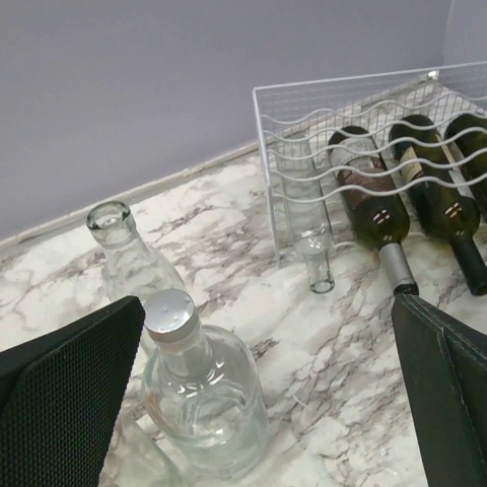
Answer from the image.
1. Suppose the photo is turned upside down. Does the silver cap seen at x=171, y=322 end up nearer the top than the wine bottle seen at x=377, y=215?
yes
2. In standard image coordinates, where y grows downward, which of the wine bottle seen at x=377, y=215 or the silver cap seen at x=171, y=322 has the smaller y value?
the wine bottle
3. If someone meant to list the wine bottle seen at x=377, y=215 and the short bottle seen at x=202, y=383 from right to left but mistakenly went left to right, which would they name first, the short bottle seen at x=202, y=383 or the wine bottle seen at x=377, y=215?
the short bottle
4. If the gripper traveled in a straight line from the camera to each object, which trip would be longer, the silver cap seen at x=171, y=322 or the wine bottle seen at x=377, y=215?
the wine bottle
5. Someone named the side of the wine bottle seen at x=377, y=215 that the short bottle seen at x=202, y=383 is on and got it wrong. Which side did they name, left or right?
right
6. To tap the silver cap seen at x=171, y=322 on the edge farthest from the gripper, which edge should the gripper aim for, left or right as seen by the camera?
left
